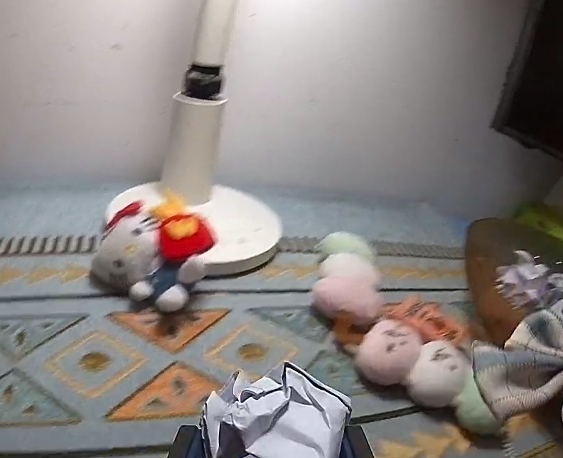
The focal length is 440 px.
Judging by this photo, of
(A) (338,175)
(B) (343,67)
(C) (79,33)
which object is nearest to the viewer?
(C) (79,33)

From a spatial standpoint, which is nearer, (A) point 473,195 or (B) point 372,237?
(B) point 372,237

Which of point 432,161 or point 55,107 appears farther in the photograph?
point 432,161

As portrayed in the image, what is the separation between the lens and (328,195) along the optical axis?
1.719 feet

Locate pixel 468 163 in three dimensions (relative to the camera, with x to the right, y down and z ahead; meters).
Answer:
(0.258, -0.101, 0.572)

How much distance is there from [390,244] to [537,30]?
29.9 cm

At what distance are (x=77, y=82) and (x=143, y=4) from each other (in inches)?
3.83

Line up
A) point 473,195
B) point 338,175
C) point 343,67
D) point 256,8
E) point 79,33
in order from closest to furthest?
point 79,33 → point 256,8 → point 343,67 → point 338,175 → point 473,195

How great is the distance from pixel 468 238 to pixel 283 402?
285mm

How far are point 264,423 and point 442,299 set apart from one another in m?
0.318

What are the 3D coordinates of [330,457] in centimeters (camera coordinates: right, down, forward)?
(1.3, 5.7, 9.9)

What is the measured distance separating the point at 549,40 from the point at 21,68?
0.535 m

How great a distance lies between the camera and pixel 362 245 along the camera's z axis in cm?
37.2

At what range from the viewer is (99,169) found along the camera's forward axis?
422mm

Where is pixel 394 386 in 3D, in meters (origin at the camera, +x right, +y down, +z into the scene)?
(0.074, 0.100, 0.264)

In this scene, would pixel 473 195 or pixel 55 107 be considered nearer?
pixel 55 107

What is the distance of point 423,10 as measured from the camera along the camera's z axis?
0.445m

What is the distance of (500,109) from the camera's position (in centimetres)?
42.7

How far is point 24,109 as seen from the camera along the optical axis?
1.200 ft

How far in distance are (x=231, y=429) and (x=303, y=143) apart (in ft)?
1.351

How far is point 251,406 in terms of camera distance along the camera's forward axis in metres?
0.107

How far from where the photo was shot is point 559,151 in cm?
46.9

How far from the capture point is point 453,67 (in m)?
0.494
